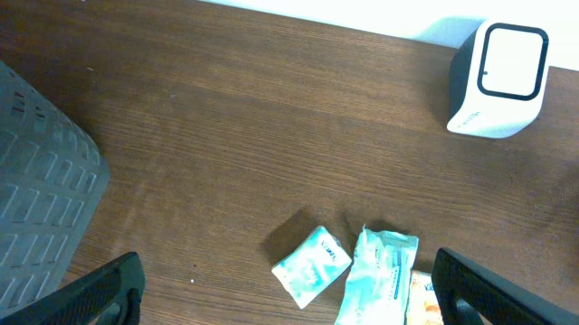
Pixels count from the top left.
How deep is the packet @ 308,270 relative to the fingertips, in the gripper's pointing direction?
Looks like 162 millimeters.
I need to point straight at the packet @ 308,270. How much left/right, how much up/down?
Correction is 21 millimeters to the right and 171 millimeters down.
